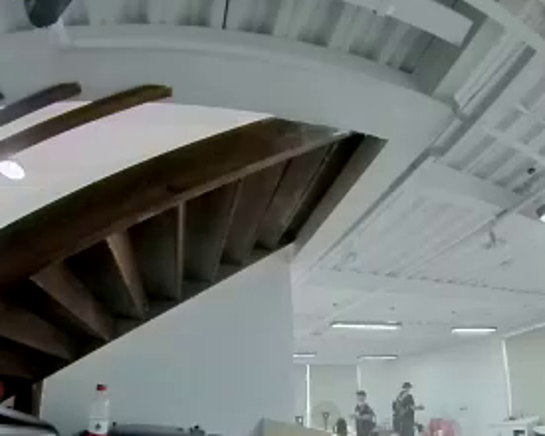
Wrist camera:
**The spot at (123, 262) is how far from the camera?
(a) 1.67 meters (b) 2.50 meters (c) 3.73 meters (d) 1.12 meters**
d

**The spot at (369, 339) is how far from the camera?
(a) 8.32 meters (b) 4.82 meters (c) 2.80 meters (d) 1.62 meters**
b

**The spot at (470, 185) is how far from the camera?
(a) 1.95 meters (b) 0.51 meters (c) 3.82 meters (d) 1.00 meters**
a

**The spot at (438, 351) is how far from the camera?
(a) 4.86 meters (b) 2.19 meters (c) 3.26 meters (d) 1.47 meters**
a

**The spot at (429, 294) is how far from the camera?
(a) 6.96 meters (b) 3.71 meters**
b

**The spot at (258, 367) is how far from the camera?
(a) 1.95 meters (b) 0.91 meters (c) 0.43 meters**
a

